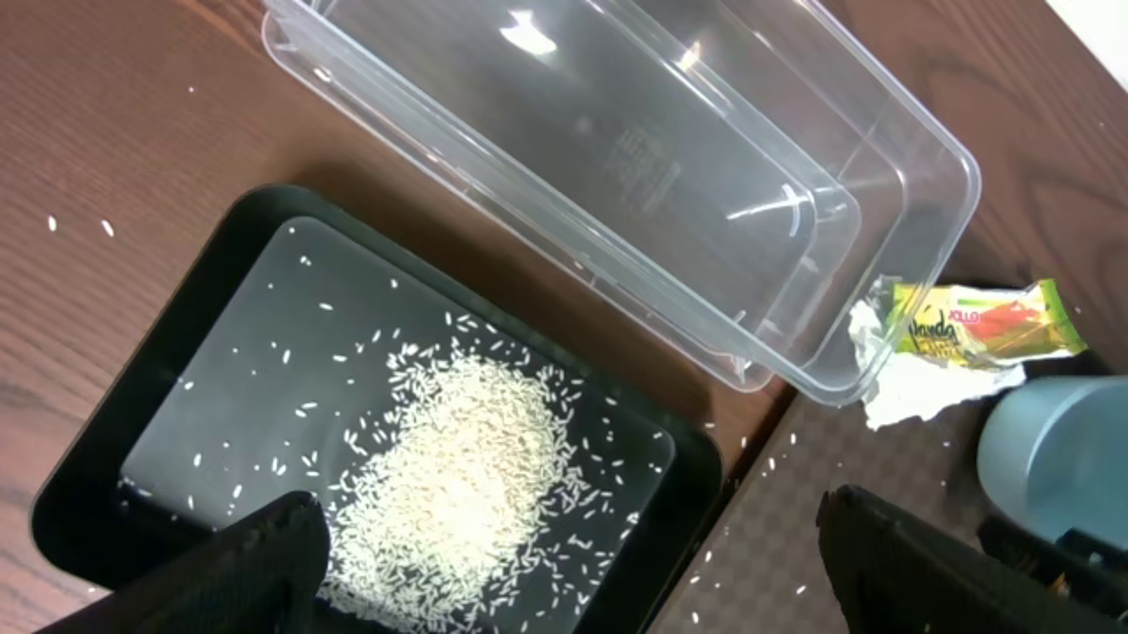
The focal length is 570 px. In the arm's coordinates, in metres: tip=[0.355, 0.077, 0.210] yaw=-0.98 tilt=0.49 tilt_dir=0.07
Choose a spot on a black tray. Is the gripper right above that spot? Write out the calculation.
Black tray: pixel (291, 256)
Spot straight below the gripper: (459, 367)
Error right in the picture ≈ -0.082 m
Error up in the picture ≈ 0.056 m
Picture right, in the arm's axes = (cos(yaw), sin(yaw)) = (cos(-0.98), sin(-0.98)) = (0.557, -0.830)
Picture up, in the arm's axes = (-sin(yaw), cos(yaw)) = (0.830, 0.557)
Move = error right * picture right + error up * picture up = -0.082 * (0.557, -0.830) + 0.056 * (0.830, 0.557) = (0.001, 0.099) m
New position = tip + move = (0.355, 0.077) + (0.001, 0.099) = (0.356, 0.176) m
Distance to move = sqrt(0.001^2 + 0.099^2) = 0.099 m
Lined up (within 0.02 m)? 0.099 >= 0.02, so no
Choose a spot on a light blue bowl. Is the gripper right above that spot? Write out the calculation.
Light blue bowl: pixel (1051, 464)
Spot straight below the gripper: (459, 367)
Error right in the picture ≈ 0.352 m
Error up in the picture ≈ -0.061 m
Picture right, in the arm's axes = (cos(yaw), sin(yaw)) = (cos(-0.98), sin(-0.98)) = (0.557, -0.830)
Picture up, in the arm's axes = (-sin(yaw), cos(yaw)) = (0.830, 0.557)
Move = error right * picture right + error up * picture up = 0.352 * (0.557, -0.830) + (-0.061) * (0.830, 0.557) = (0.145, -0.326) m
New position = tip + move = (0.355, 0.077) + (0.145, -0.326) = (0.500, -0.249) m
Distance to move = sqrt(0.145^2 + (-0.326)^2) = 0.357 m
Lined up (within 0.02 m)? 0.357 >= 0.02, so no
